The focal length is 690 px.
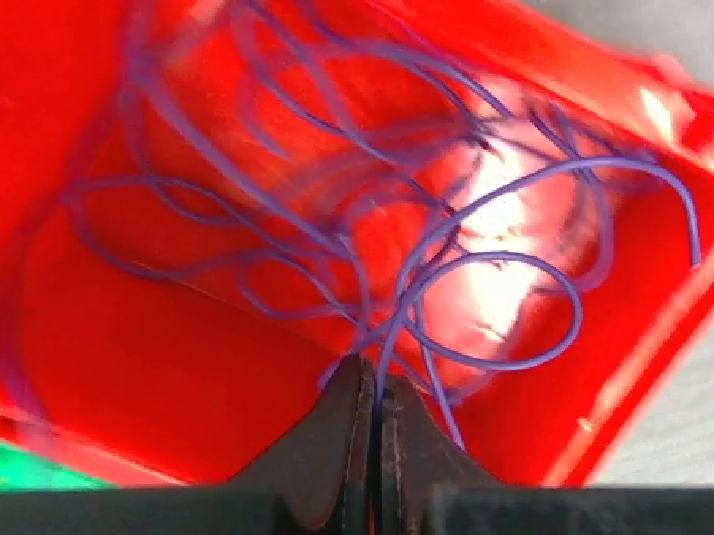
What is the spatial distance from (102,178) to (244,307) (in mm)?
55

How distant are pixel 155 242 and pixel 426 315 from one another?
0.273 feet

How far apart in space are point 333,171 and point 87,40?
69 mm

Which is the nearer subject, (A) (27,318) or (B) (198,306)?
(A) (27,318)

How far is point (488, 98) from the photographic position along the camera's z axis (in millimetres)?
182

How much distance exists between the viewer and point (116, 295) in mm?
190

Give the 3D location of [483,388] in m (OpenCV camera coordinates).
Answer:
(0.040, 0.038, 0.213)

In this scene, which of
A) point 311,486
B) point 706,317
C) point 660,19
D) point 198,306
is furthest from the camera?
point 198,306

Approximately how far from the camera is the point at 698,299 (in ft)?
0.500

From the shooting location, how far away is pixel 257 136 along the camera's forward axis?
7.58 inches

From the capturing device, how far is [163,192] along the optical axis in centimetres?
20.0

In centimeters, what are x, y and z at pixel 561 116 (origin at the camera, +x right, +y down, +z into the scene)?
(5.5, -4.0, 18.2)

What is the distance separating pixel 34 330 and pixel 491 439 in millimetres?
126

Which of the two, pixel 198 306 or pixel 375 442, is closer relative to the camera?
pixel 375 442

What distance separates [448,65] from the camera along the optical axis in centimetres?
17.9

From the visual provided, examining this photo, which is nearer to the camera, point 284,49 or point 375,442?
point 375,442

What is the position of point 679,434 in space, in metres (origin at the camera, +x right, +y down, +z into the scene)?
(0.109, 0.057, 0.223)

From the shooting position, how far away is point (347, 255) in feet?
0.667

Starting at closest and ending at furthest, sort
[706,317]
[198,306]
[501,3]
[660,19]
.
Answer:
[501,3] < [706,317] < [660,19] < [198,306]

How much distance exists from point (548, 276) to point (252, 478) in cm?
13.7

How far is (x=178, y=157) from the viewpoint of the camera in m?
0.196

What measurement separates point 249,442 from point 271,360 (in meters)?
0.037

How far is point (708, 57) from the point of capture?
17.8cm
